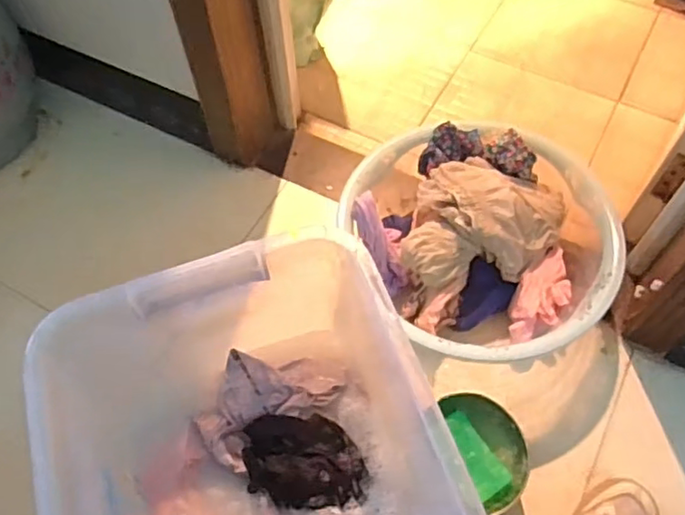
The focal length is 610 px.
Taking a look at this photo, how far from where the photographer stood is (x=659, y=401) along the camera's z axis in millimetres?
842

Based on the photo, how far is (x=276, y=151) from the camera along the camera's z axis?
1.062m

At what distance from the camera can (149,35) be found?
0.932m

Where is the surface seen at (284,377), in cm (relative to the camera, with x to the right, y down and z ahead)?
(-7.0, 14.3, 73.4)

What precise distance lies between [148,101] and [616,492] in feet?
2.996

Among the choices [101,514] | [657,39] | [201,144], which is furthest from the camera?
[657,39]

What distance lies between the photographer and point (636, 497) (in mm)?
742

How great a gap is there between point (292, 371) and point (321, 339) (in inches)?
3.01

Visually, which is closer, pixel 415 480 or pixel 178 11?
pixel 415 480

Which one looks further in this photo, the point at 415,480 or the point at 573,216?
the point at 573,216

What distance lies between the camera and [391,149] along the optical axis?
912mm

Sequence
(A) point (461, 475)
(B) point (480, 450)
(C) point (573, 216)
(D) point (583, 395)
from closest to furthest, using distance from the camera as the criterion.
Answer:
(A) point (461, 475)
(B) point (480, 450)
(D) point (583, 395)
(C) point (573, 216)

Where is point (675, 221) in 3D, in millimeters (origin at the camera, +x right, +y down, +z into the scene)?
(435, -47, 803)

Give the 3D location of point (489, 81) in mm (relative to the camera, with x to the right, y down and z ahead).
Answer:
(278, -333, 1160)

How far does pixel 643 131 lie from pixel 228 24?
2.400 feet

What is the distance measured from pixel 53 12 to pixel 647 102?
1006mm

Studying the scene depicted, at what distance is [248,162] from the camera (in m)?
1.044

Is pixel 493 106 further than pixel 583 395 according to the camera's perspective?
Yes

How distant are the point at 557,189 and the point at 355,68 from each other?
49.6cm

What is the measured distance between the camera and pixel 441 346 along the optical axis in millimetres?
753

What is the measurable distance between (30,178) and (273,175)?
420 millimetres

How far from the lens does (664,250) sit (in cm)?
82.6

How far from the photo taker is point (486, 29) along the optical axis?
49.32 inches
